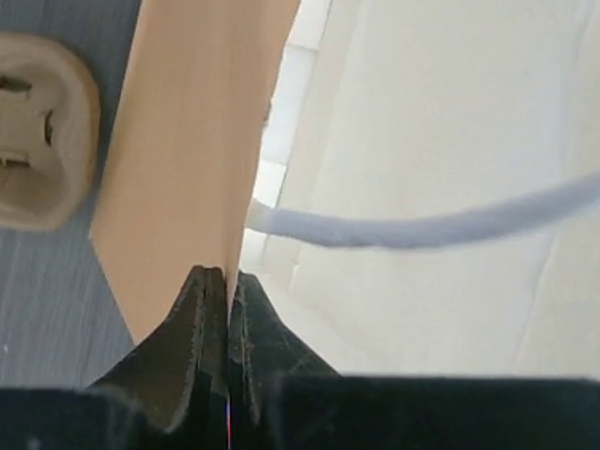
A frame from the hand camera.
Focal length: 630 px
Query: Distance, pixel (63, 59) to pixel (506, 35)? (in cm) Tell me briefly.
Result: They're about 23.3 cm apart.
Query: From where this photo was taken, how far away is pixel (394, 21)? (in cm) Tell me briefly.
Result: The camera is 34.5 cm from pixel (394, 21).
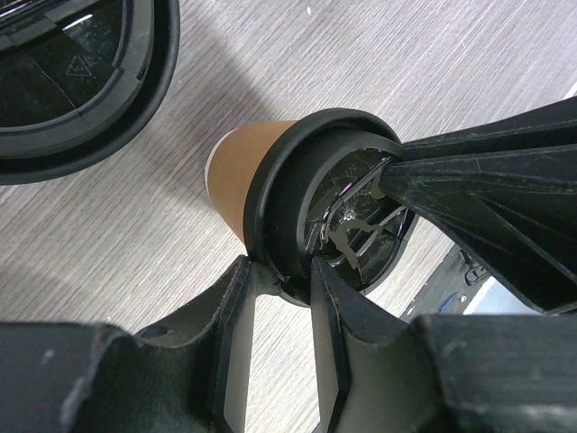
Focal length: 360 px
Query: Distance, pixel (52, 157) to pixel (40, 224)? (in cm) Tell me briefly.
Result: They're about 10.8 cm apart.
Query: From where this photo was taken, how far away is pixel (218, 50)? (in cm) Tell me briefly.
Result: The camera is 19.4 cm from pixel (218, 50).
